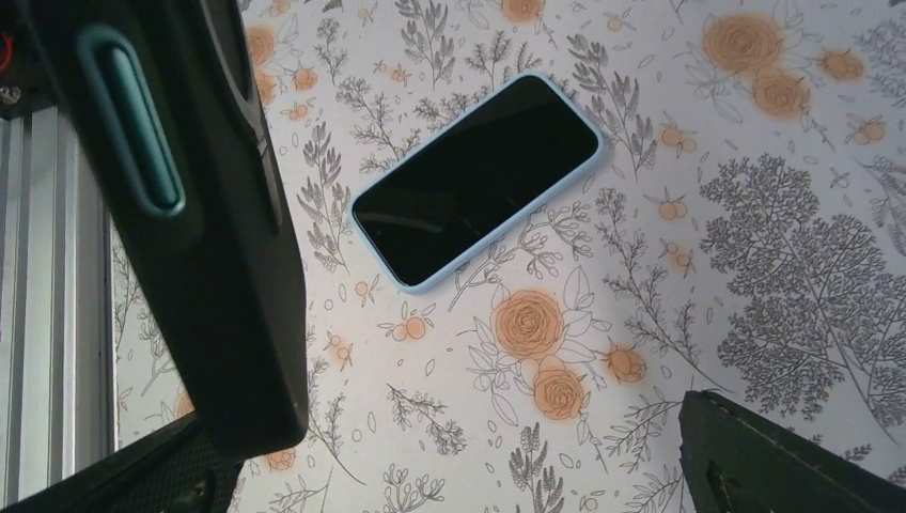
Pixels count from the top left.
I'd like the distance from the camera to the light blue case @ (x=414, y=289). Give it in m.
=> That's 0.27 m.
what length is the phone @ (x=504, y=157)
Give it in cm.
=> Best guess, 15 cm.
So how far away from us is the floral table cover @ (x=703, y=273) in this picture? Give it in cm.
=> Roughly 25 cm from the viewpoint.
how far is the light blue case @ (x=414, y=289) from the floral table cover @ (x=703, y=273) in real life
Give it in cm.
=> Best guess: 16 cm.
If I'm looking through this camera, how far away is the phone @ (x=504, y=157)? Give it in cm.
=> Looks like 28 cm.
